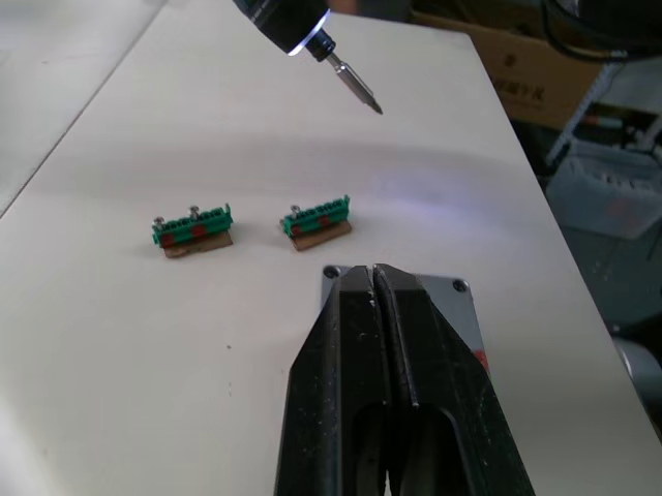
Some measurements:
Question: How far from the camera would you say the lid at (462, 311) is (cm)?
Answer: Approximately 18.6 cm

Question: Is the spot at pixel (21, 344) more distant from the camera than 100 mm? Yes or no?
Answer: Yes

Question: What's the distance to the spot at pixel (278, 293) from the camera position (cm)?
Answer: Approximately 24.5 cm

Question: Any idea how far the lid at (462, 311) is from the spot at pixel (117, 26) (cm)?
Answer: Approximately 46.2 cm

